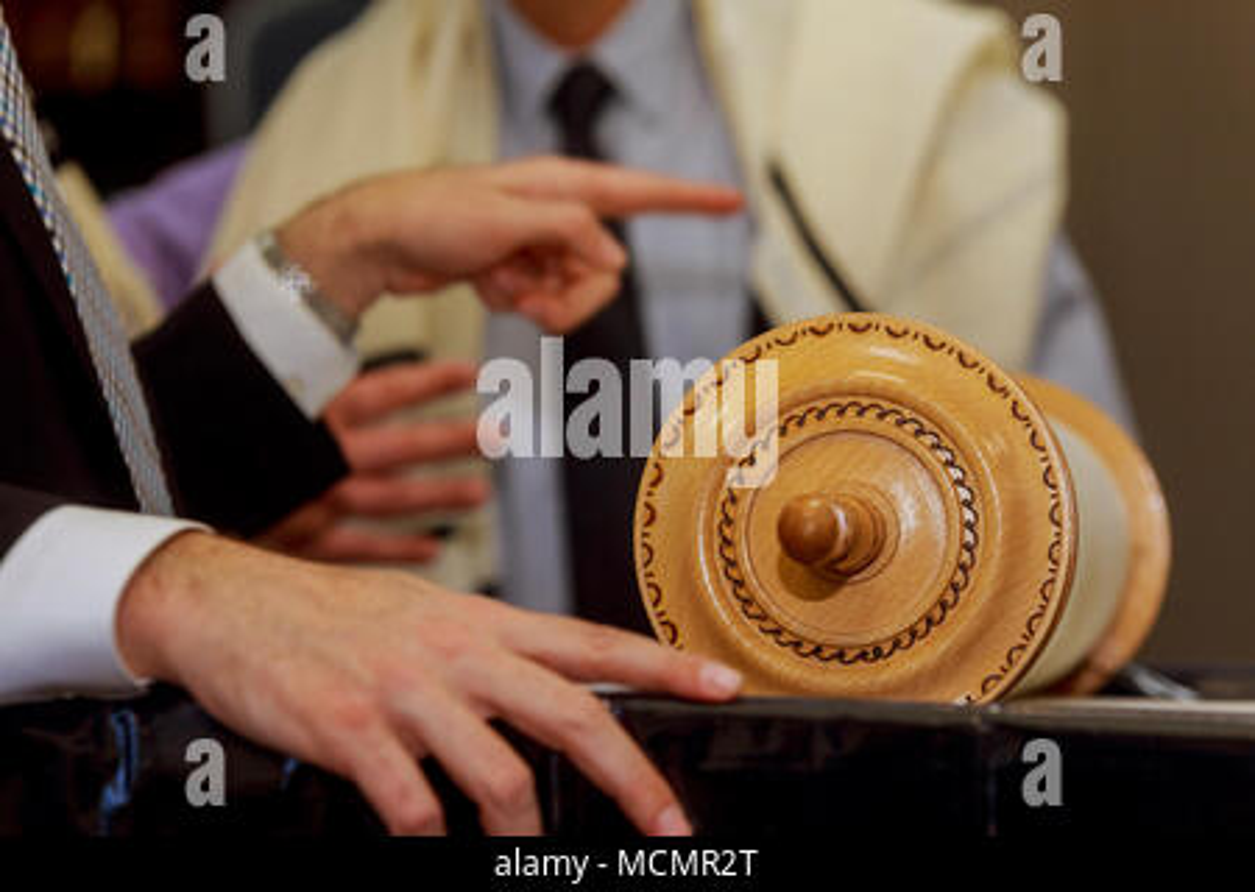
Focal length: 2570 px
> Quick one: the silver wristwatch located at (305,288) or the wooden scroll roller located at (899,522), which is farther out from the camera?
The silver wristwatch is further away.
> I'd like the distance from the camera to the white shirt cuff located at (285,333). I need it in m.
I'd estimate 1.079 metres.
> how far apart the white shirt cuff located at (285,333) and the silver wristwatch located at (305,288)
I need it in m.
Approximately 0.023 metres.
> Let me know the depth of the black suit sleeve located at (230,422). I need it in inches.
The black suit sleeve located at (230,422) sits about 42.4 inches away.
